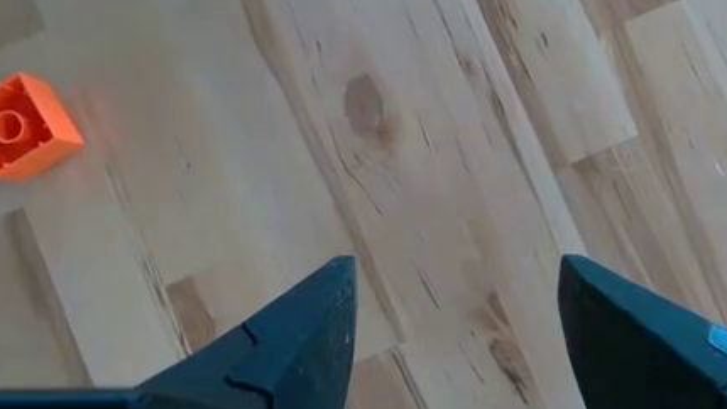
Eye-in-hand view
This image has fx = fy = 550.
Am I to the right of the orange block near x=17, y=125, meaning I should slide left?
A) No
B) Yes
B

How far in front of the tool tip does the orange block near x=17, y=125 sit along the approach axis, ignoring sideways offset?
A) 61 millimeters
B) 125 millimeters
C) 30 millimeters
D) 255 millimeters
B

